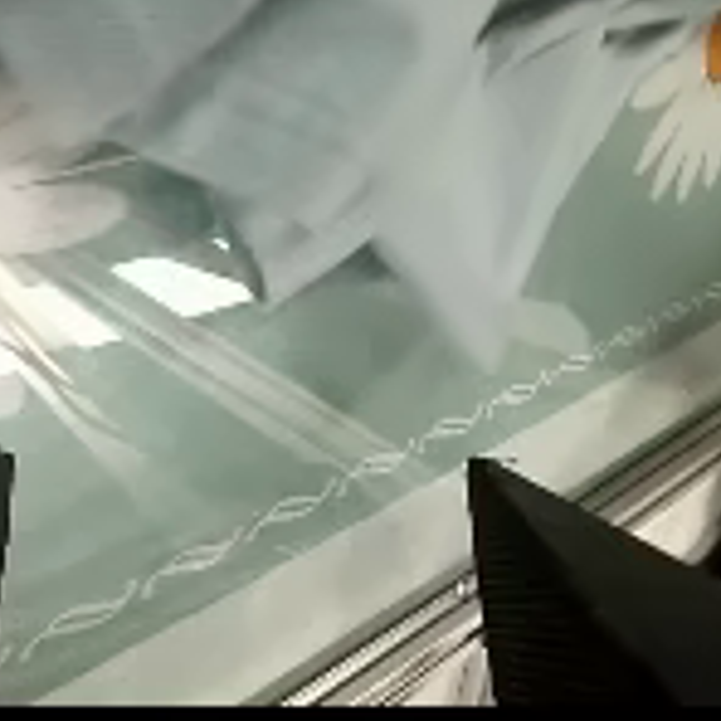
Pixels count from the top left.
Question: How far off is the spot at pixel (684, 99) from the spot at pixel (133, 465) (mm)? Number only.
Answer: 234

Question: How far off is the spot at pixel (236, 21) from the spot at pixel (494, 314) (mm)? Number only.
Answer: 157

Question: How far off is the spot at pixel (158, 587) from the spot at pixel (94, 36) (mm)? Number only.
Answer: 145

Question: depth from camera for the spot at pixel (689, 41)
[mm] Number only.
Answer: 384

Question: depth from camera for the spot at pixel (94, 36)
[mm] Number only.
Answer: 211

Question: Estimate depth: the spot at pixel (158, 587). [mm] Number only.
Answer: 296

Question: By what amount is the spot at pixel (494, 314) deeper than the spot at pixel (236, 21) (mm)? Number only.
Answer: 131

